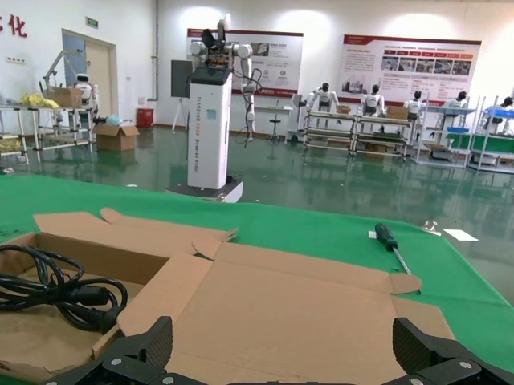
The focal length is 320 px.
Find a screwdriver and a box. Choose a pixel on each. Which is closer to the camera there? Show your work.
Screwdriver: at (384, 234), depth ≈ 66.6 cm
Box: at (118, 138), depth ≈ 516.3 cm
Comparison: 66.6 < 516.3
Closer: screwdriver
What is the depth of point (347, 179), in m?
4.421
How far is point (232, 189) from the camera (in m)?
2.731
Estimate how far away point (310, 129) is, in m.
6.230
